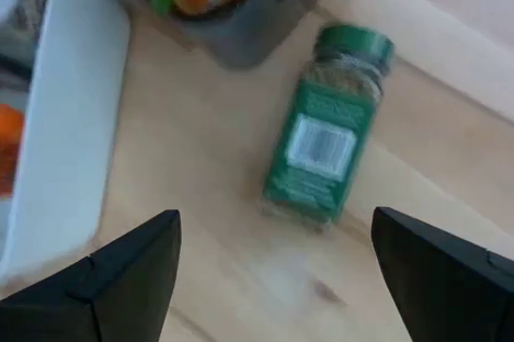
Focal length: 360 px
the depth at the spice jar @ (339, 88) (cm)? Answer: 18.0 centimetres.
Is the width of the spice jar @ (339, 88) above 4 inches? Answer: No.
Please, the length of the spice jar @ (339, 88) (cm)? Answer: 10.2 centimetres.
